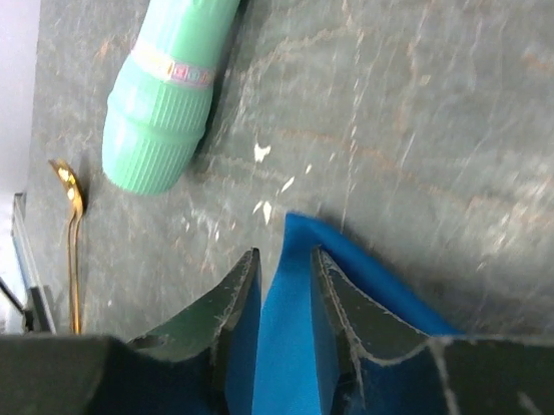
**Compute the distance along the gripper's forward axis from the finger tips to the pale green tube. [inches] Digits only.**
2.7

**Based on this wrist cam shot, is the pale green tube left of where the TCP is now? (Y/N)**
Y

**Robot, how far are your fingertips from the cloth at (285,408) (inches)? Digits only.**
2.4

